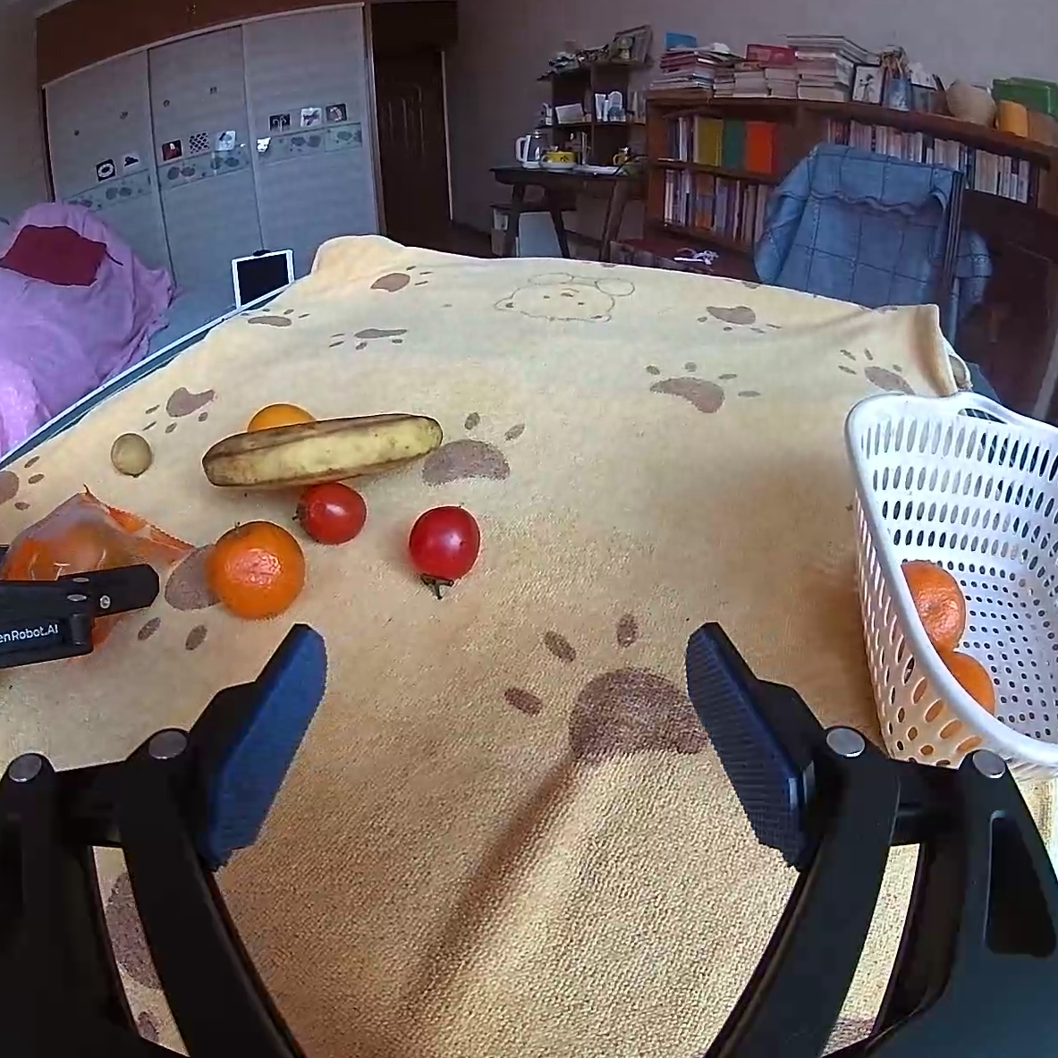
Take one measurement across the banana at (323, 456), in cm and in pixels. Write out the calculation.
True size ≈ 2.5 cm
Opposite edges: (317, 421), (327, 480)
Size in the image = √((327 − 317)² + (480 − 421)²) = 60 px
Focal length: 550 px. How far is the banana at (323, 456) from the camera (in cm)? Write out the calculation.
Depth = focal length × true size / size in the image = 550 × 2.5 / 60 = 22.9 cm
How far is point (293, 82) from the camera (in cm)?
269.3
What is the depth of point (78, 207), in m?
1.623
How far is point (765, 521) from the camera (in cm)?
22.9
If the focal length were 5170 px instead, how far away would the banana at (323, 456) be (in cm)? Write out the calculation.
Depth = focal length × true size / size in the image = 5170 × 2.5 / 60 = 215.4 cm
